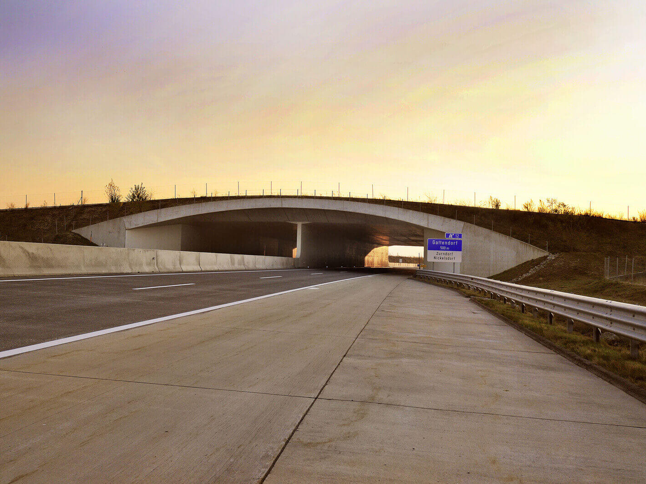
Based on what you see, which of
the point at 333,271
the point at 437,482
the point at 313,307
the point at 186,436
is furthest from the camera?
the point at 333,271

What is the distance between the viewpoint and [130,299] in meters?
11.0

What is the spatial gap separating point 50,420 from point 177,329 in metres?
4.06

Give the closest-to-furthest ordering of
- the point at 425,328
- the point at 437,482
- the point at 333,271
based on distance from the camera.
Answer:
the point at 437,482
the point at 425,328
the point at 333,271

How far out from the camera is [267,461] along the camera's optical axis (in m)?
3.00

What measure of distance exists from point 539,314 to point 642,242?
143 ft

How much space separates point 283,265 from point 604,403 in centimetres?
4023

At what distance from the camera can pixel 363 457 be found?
3.12 m

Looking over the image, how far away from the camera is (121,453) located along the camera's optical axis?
3020 millimetres

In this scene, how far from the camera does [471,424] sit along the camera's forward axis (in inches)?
152

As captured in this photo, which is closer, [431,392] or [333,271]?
[431,392]

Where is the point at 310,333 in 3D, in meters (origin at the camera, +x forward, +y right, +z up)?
(8.04, -0.22, -1.59)

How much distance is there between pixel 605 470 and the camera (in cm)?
308

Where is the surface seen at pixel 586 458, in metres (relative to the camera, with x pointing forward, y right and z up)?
(3.26, 1.86, -1.53)

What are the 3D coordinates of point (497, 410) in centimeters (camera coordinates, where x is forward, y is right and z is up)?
(424, 160, -155)

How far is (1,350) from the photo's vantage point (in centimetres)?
548

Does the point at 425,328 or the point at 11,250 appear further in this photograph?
the point at 11,250

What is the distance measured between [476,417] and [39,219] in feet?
229

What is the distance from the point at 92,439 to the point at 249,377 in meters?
1.94

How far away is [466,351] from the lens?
278 inches

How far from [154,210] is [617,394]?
5083 centimetres

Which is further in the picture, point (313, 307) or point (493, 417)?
point (313, 307)

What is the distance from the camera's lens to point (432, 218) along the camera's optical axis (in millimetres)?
43716
